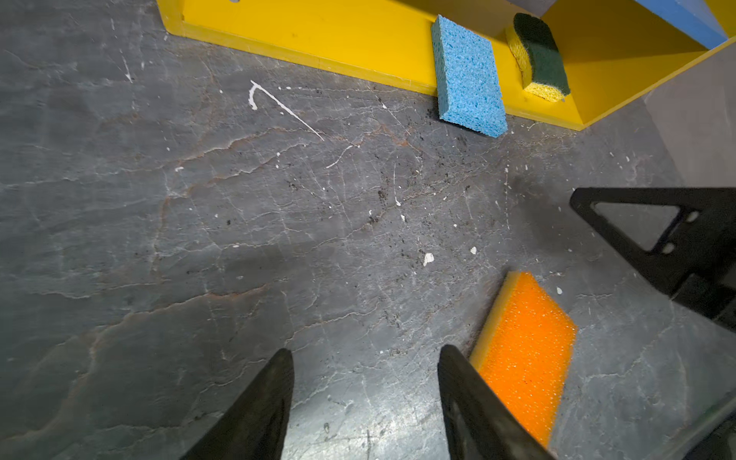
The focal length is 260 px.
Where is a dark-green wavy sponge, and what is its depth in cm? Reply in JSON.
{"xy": [541, 59], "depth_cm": 33.3}
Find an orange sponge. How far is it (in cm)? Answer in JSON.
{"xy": [525, 358], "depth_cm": 19.9}
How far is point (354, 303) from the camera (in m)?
0.183
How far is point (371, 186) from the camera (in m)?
0.218
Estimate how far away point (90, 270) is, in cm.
13.5
